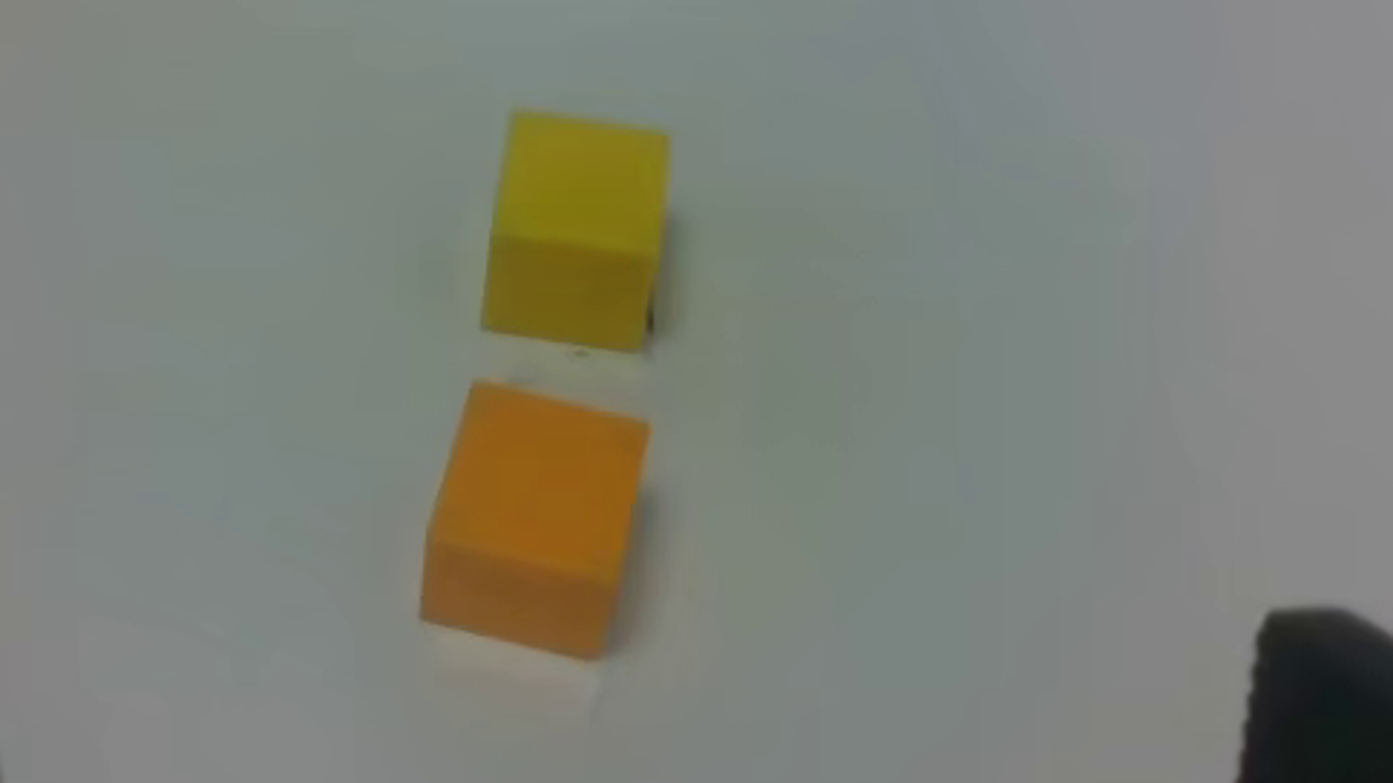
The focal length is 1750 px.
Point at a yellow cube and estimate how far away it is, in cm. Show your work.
Position in the image: (577, 220)
Edges: (561, 340), (595, 121)
Size in the image = √((595 − 561)² + (340 − 121)²) = 222 px
True size ≈ 5.5 cm
Distance from the camera = focal length × true size / size in the image = 1750 × 5.5 / 222 = 43.4 cm
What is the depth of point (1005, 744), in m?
0.381
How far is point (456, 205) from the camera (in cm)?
46.1
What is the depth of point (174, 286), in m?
0.434
